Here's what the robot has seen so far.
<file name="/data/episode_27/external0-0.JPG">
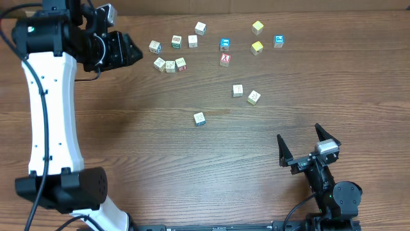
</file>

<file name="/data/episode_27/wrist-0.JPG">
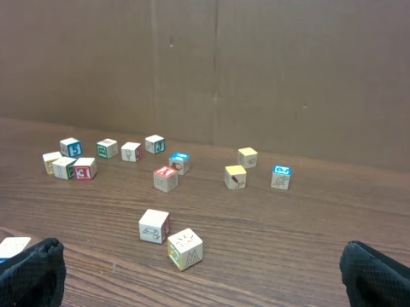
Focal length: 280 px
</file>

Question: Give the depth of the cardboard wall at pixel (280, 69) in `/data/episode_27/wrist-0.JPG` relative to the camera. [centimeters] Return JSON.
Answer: {"result_cm": 54.5}

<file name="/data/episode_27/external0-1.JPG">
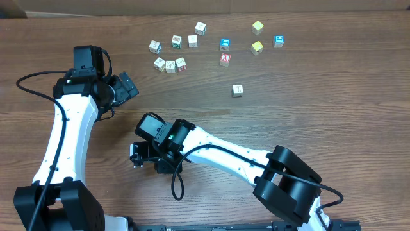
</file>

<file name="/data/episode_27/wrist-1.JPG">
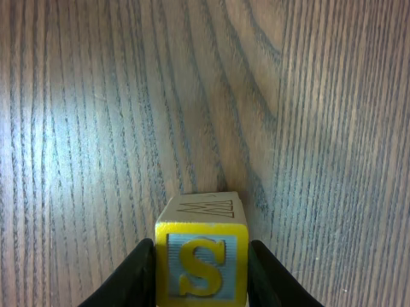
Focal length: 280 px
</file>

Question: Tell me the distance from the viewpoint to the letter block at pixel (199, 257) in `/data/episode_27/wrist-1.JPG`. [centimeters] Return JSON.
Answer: {"result_cm": 8.3}

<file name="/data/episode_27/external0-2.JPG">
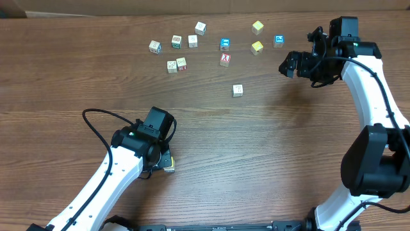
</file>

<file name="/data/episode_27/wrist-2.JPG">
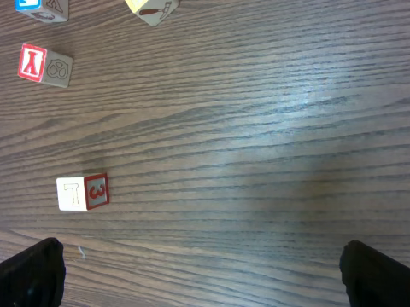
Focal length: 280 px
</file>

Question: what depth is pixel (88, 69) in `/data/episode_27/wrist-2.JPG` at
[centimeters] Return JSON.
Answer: {"result_cm": 26.4}

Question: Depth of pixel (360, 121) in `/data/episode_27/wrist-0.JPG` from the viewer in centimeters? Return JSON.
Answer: {"result_cm": 53.6}

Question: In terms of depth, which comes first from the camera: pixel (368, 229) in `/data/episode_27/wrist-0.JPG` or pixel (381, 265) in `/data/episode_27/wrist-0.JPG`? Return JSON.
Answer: {"result": "pixel (381, 265) in `/data/episode_27/wrist-0.JPG`"}

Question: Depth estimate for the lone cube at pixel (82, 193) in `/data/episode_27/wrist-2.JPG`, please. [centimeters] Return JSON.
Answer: {"result_cm": 23.7}

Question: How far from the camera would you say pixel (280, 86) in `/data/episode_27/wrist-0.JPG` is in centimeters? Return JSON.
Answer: {"result_cm": 55.8}

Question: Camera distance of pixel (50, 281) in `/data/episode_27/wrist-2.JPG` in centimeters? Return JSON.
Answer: {"result_cm": 8.6}

